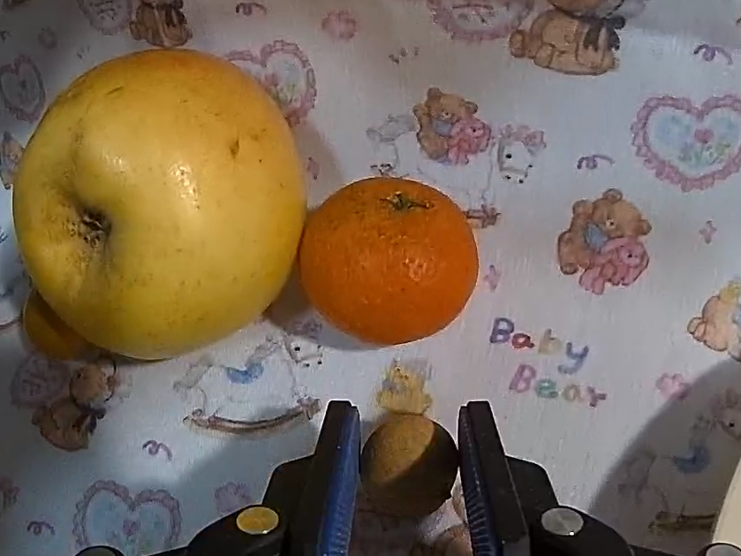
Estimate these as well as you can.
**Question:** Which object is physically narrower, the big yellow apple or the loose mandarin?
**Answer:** The loose mandarin

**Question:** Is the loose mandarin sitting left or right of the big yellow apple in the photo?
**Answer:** Right

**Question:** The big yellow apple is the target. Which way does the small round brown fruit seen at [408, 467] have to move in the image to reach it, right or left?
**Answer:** Left

